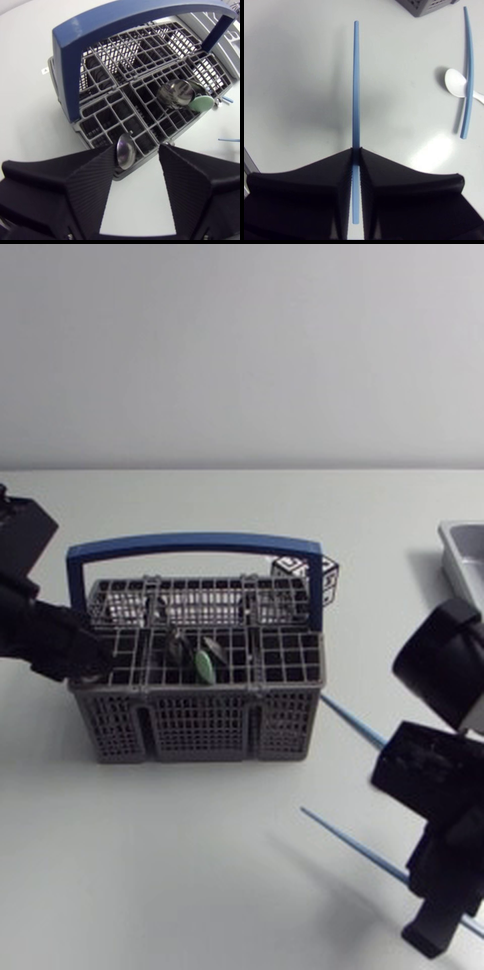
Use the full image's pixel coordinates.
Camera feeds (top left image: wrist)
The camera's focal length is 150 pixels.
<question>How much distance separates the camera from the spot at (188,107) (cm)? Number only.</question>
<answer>15.1</answer>
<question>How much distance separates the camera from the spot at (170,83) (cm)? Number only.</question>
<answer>13.5</answer>
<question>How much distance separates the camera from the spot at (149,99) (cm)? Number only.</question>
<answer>15.7</answer>
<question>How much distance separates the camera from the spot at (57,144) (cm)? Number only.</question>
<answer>23.8</answer>
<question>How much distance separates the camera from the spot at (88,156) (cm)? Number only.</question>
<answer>7.3</answer>
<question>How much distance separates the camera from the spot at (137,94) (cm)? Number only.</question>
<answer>14.9</answer>
